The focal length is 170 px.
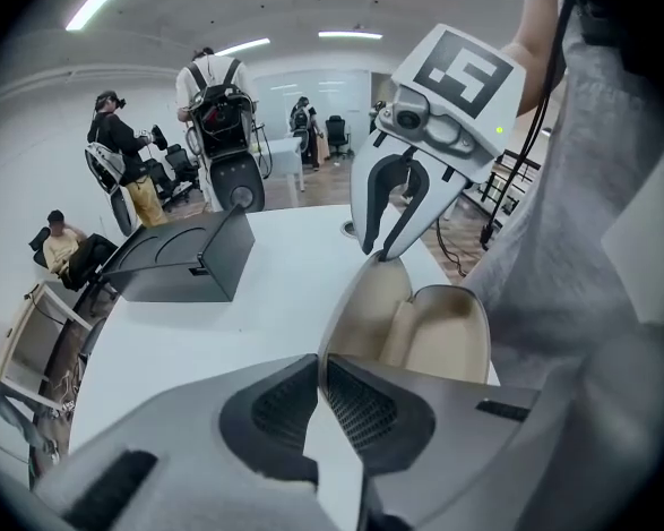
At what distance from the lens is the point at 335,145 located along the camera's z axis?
3.461 meters

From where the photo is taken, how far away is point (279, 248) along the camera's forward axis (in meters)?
0.277

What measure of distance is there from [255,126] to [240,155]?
216mm

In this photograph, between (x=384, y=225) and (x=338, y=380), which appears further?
(x=384, y=225)

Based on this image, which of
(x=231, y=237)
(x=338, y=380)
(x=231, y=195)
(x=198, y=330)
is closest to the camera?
(x=338, y=380)

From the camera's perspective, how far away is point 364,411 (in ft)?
0.228

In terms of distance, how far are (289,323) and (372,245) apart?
124 mm

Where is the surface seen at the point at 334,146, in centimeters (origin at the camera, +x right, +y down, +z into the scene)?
(8.1, -275.2, 351.9)

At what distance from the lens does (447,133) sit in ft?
0.318

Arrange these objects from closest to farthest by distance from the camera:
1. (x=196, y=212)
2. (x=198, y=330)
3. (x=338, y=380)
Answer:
(x=338, y=380), (x=198, y=330), (x=196, y=212)

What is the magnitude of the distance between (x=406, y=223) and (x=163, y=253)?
0.277m

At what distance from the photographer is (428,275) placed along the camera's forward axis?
233mm

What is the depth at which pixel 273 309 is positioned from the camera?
195 millimetres

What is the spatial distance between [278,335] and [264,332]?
0.059 ft

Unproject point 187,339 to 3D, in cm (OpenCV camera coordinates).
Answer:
(-17.5, 8.9, 15.6)

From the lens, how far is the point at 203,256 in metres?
0.151

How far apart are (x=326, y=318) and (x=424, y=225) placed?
13.8cm

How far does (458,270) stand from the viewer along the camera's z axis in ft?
4.422

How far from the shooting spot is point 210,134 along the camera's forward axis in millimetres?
681

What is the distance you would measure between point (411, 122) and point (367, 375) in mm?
177

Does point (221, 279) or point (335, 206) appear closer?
point (221, 279)

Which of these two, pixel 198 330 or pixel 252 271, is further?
pixel 252 271

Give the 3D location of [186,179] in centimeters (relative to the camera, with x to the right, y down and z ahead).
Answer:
(-251.0, -153.8, 221.8)
